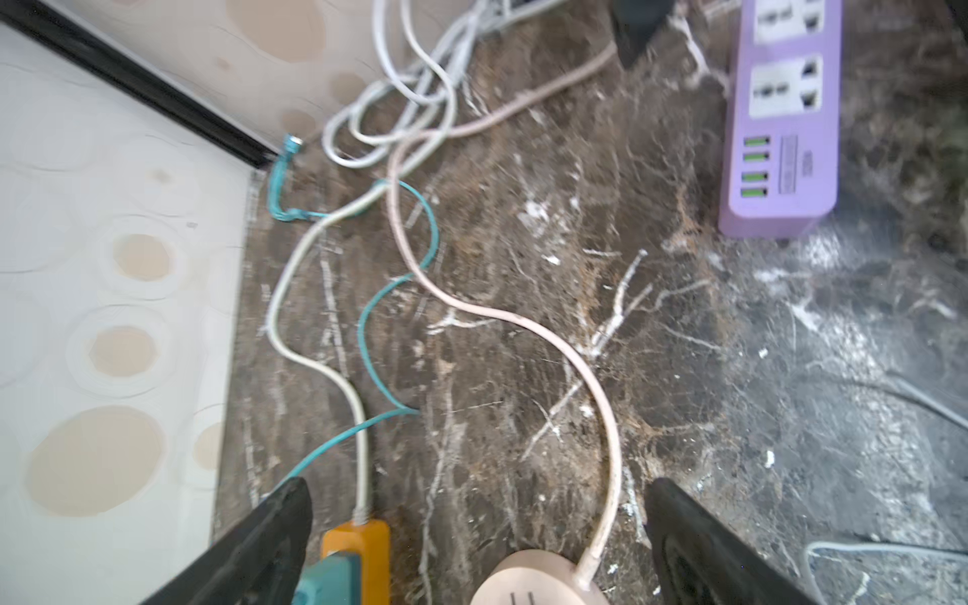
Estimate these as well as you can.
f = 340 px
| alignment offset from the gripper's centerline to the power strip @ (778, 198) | Right by 6.8 inches, up by 2.0 inches. |
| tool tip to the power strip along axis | 5.3 inches. |
